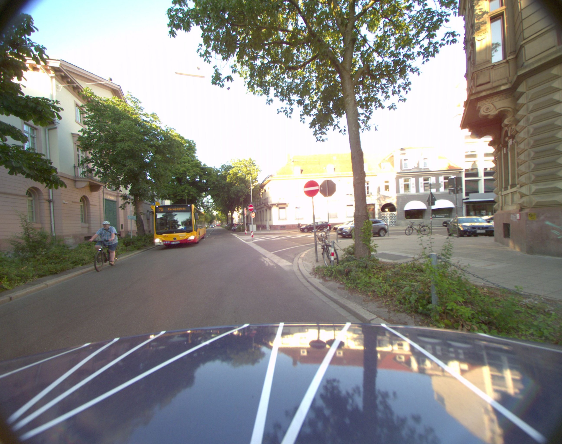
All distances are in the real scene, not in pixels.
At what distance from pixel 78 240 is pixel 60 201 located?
133 inches

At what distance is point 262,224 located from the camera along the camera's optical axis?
132ft

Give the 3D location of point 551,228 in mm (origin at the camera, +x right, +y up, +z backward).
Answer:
(6943, -108, -5087)

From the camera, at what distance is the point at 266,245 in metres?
13.2

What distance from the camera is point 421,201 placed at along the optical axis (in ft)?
99.9

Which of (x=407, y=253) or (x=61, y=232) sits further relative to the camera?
(x=61, y=232)

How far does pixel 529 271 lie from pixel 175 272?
32.2 feet

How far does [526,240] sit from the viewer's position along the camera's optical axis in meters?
5.49

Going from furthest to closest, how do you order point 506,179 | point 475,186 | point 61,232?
point 475,186
point 61,232
point 506,179

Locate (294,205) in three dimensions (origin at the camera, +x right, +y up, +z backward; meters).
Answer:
(2.09, 3.09, -31.97)

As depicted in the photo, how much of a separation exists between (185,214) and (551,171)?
15701mm

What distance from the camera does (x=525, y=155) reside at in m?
5.57

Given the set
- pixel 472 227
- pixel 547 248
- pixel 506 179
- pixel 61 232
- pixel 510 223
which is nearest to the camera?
pixel 547 248

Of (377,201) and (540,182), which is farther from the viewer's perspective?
(377,201)

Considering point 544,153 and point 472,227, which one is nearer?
point 544,153

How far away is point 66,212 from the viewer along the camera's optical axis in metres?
15.0

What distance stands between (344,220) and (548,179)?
26544 millimetres

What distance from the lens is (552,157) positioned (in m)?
5.04

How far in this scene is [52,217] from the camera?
14350 mm

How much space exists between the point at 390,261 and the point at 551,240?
374 centimetres

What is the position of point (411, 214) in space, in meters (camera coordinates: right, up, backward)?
(23.67, 1.79, -35.99)

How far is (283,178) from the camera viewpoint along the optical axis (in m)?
31.3

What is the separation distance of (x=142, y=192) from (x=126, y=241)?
13.5 ft
